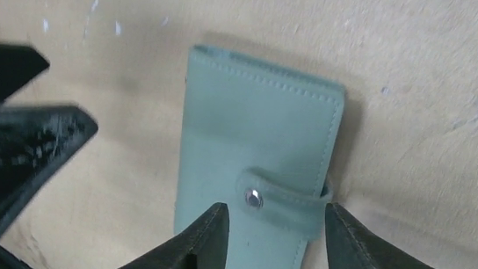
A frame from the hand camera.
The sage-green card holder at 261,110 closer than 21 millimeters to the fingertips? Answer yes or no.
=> No.
